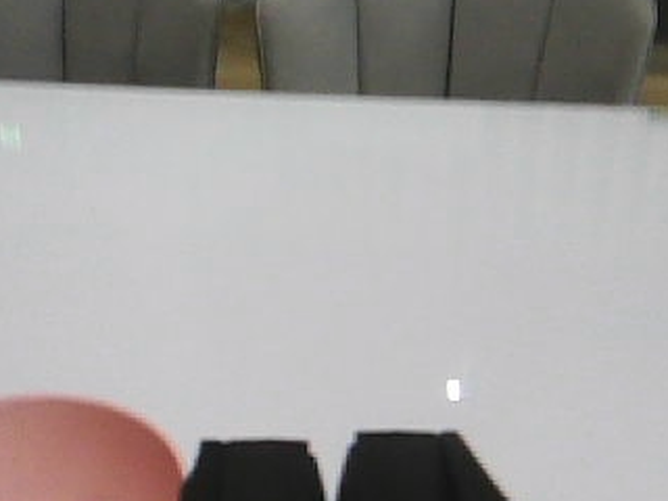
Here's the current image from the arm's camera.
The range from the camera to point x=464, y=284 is 62 cm.
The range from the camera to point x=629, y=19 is 118 cm.
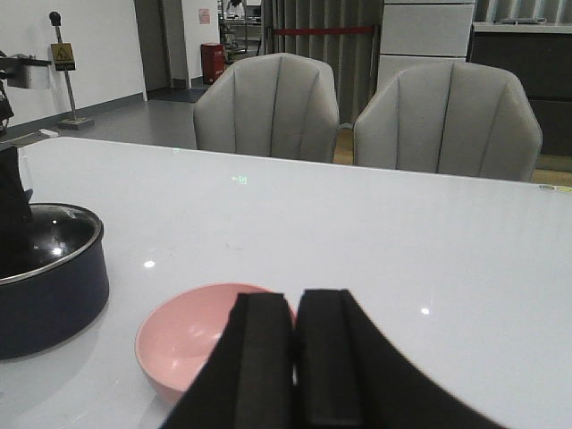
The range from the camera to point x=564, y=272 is 55 cm.
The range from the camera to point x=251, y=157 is 97 cm.
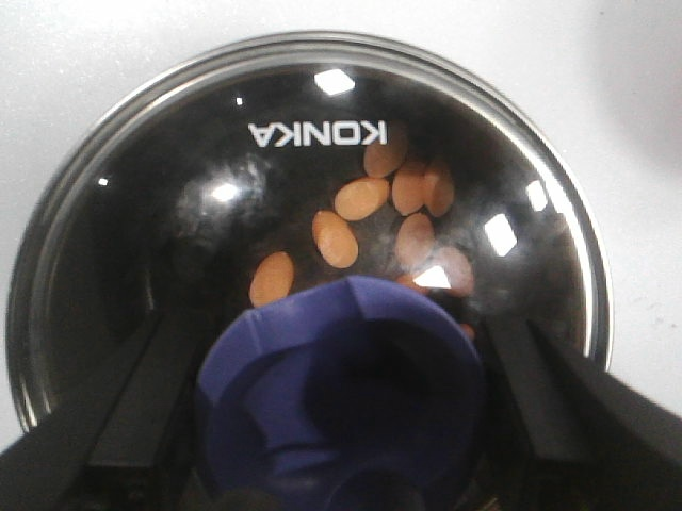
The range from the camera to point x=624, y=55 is 24 cm.
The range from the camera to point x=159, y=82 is 14 cm.
